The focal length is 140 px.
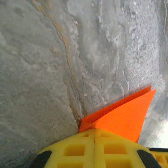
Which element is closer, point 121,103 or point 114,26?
point 114,26

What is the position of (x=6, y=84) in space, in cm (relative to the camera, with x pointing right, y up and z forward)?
(-2.6, 0.0, 4.8)

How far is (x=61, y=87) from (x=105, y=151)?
0.129 ft

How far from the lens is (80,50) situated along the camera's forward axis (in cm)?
6.5

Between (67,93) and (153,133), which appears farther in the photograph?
(153,133)

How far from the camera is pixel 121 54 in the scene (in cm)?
8.8

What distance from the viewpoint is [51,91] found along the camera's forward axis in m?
0.061

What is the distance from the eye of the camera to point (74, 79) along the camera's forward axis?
0.222 feet

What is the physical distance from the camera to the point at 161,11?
106 millimetres

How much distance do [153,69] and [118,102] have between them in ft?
0.189

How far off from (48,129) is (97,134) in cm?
2.9

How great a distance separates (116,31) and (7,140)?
74 mm

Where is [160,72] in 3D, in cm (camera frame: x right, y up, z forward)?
(8.6, 1.4, 14.9)

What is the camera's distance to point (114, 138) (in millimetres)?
73

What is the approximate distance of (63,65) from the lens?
6.1 cm

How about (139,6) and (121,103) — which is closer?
(139,6)

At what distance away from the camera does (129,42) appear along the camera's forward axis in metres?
0.090
